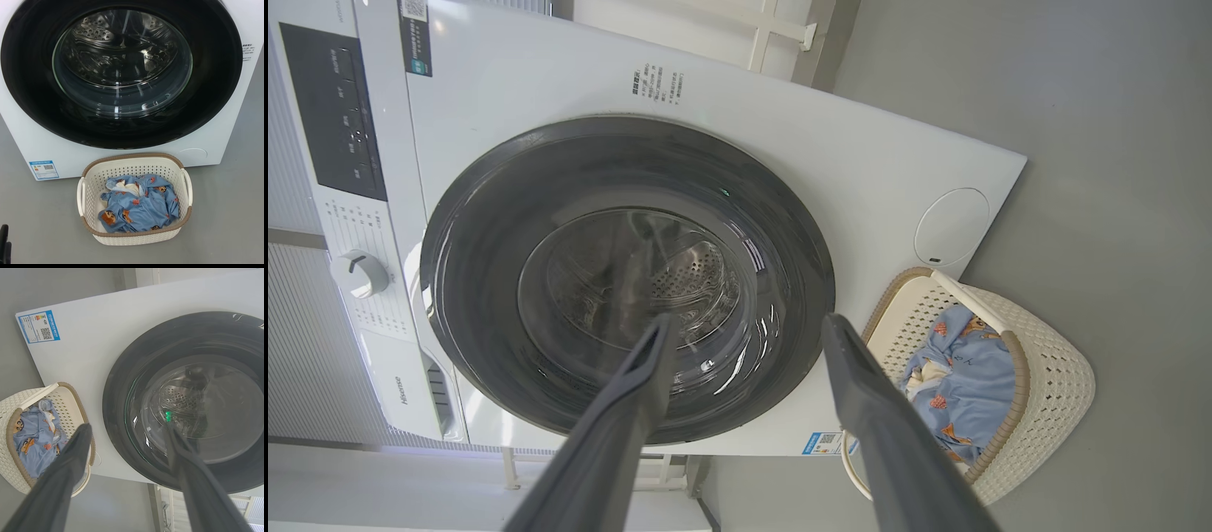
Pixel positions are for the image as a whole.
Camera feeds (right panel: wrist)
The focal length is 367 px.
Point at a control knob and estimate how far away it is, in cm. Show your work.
Pixel: (360, 273)
Edges: (348, 251), (371, 296)
Size in the image = √((371 - 348)² + (296 - 251)²) = 51 px
Physical size ≈ 5.1 cm
Distance = focal length · physical size / size in the image = 367 · 5.1 / 51 = 36.7 cm
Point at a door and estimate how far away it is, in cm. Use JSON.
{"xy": [481, 222], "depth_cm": 34.9}
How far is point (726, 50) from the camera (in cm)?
107.4
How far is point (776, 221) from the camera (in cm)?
38.1
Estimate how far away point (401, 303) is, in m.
0.406
